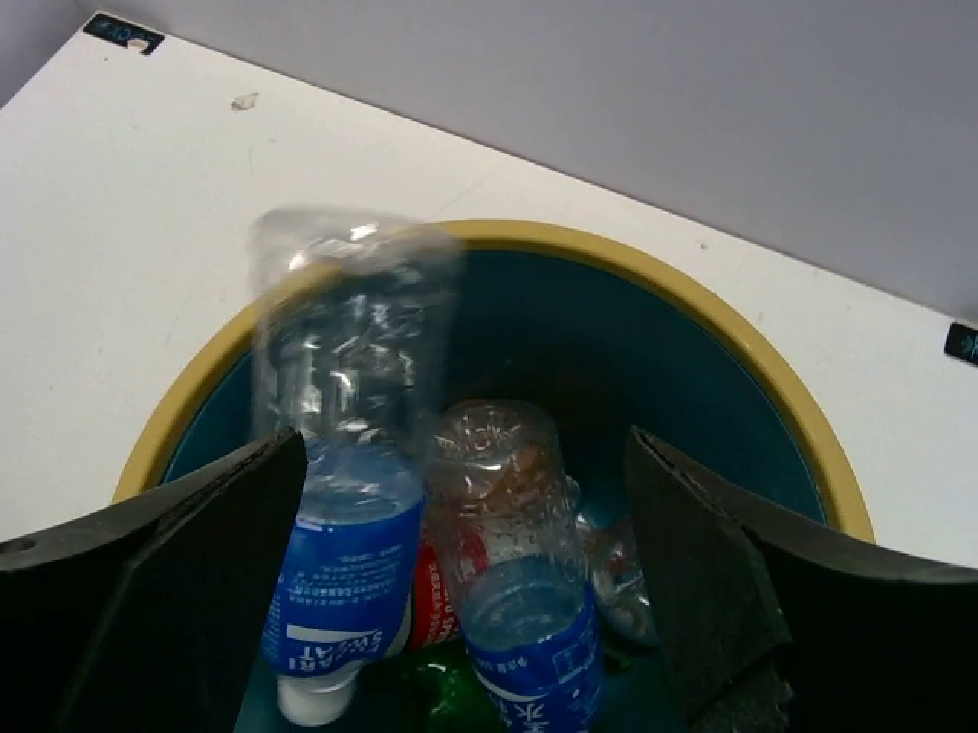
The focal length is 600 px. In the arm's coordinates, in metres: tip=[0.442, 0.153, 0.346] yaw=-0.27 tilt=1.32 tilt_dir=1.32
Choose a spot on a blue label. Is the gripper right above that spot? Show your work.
Blue label: pixel (544, 686)
Where the gripper would land: (499, 535)
Error right in the image ≈ 0.018 m
Error up in the image ≈ -0.061 m
Image right, in the arm's axes = (cos(yaw), sin(yaw)) = (cos(-0.27), sin(-0.27)) = (0.964, -0.267)
Image up, in the arm's axes = (-sin(yaw), cos(yaw)) = (0.267, 0.964)
Move = error right × image right + error up × image up = 0.018 × (0.964, -0.267) + (-0.061) × (0.267, 0.964) = (0.001, -0.064) m
Target = tip + move = (0.442, 0.153) + (0.001, -0.064) = (0.443, 0.089) m
Length of the move = √(0.001² + (-0.064)²) = 0.064 m
Lined up (within 0.02 m)? 0.064 ≥ 0.02, so no
